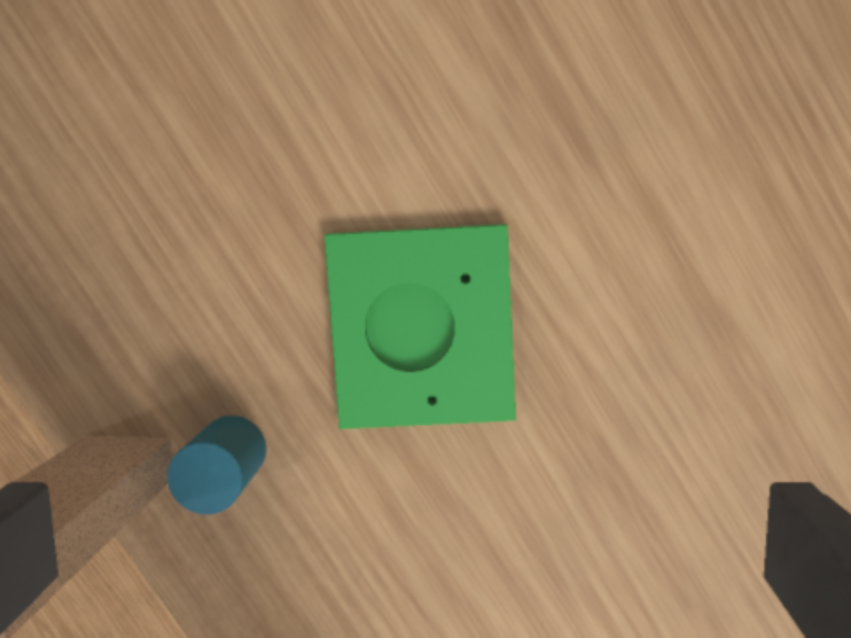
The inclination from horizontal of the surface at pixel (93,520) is 90 deg.
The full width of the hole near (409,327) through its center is 37 mm.
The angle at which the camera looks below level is 81 deg.
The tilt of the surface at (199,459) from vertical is 90 deg.
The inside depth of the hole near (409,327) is 5 mm.
